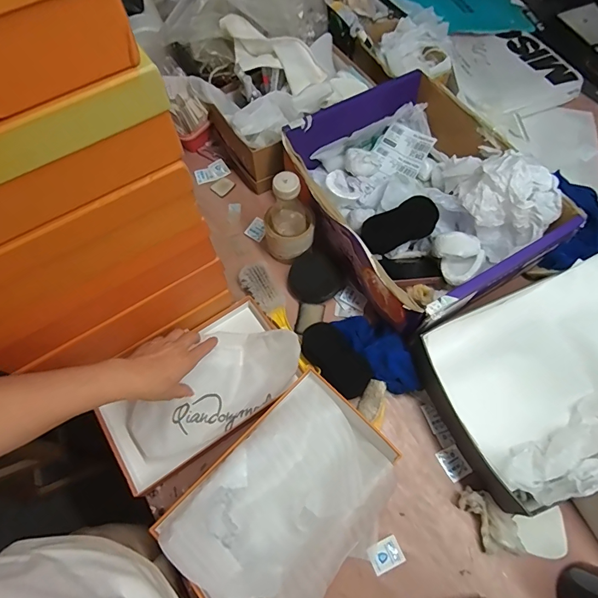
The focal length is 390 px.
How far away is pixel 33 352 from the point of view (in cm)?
46.2

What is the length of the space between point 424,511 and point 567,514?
7.95 inches

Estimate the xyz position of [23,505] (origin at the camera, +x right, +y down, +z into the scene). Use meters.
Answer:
(-0.793, 0.595, 1.131)

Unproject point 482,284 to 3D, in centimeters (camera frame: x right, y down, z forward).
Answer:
(26.0, -2.1, 55.9)

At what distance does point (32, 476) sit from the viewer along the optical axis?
1121 mm

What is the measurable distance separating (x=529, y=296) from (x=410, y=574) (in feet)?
1.436

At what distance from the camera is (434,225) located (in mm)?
660

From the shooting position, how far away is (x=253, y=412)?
58.4 centimetres

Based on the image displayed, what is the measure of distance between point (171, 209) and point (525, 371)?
54.2cm

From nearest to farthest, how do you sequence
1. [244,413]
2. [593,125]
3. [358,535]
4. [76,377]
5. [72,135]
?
1. [72,135]
2. [76,377]
3. [358,535]
4. [244,413]
5. [593,125]

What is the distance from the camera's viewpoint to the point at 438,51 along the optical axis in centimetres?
83.4

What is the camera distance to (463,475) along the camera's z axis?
1.897 feet

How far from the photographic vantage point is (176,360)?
513 millimetres

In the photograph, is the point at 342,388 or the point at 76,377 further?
the point at 342,388

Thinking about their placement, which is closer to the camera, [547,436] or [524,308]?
[547,436]

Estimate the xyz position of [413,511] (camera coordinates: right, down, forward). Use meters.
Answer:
(0.164, 0.303, 0.561)

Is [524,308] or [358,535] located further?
[524,308]

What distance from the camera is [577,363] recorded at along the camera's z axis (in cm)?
57.2

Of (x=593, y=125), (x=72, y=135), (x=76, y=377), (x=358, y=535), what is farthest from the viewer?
(x=593, y=125)

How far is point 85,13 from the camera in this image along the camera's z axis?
0.803 ft

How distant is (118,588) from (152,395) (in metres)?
0.195

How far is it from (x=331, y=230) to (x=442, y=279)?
199 mm

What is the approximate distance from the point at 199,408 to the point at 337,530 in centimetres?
25.4
